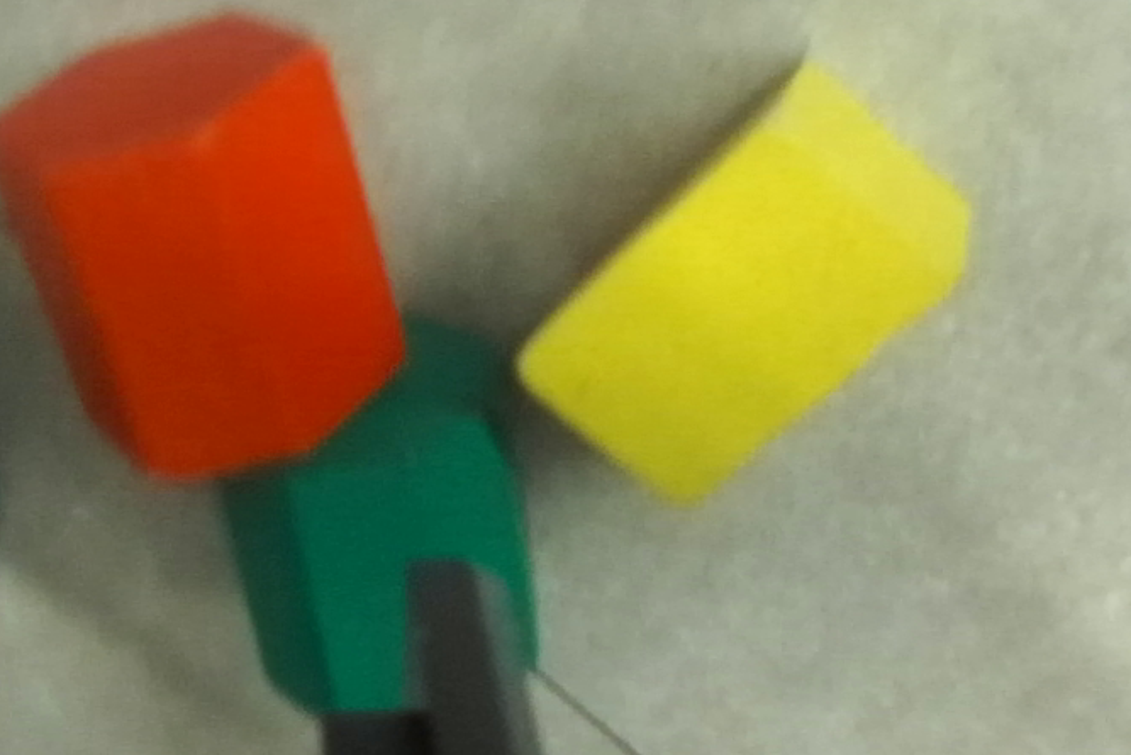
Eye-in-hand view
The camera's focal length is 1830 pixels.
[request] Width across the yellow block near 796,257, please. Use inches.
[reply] 1.1 in
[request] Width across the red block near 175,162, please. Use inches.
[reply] 1.5 in
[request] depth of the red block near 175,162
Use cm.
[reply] 19.1 cm
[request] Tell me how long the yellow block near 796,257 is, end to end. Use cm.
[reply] 4.7 cm
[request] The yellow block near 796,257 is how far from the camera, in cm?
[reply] 19.3 cm
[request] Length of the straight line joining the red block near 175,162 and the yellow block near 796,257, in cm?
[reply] 6.6 cm
